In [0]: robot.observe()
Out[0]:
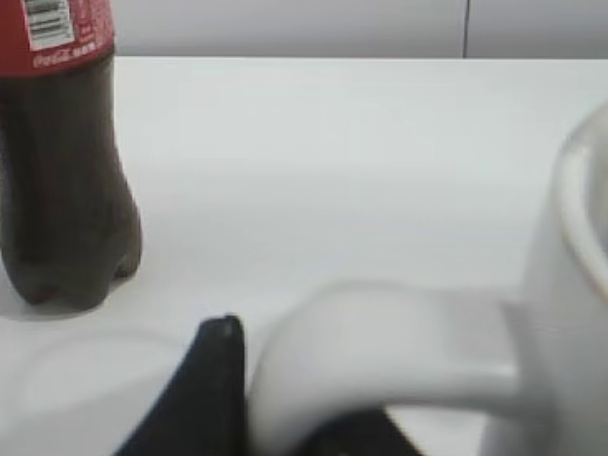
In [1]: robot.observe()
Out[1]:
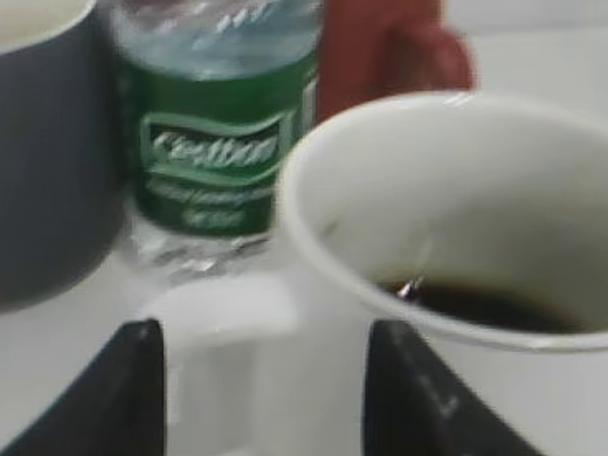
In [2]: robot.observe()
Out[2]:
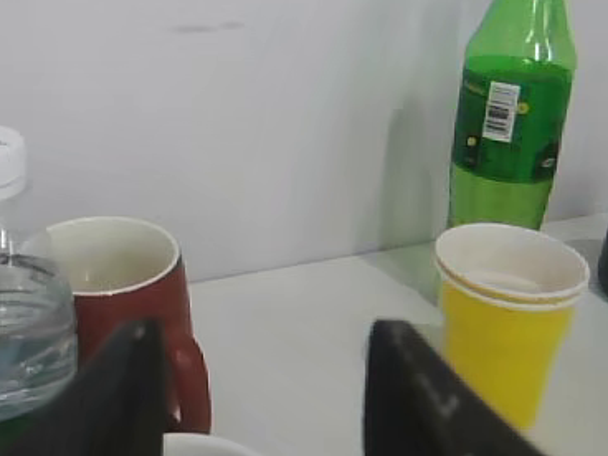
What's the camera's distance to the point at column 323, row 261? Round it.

56 centimetres

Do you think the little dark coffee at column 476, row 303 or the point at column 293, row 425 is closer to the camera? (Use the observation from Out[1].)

The point at column 293, row 425

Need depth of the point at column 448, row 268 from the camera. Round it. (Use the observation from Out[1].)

21 centimetres

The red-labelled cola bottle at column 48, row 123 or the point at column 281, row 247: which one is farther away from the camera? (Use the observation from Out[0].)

The point at column 281, row 247

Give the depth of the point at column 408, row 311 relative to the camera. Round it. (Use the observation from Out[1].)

13 centimetres

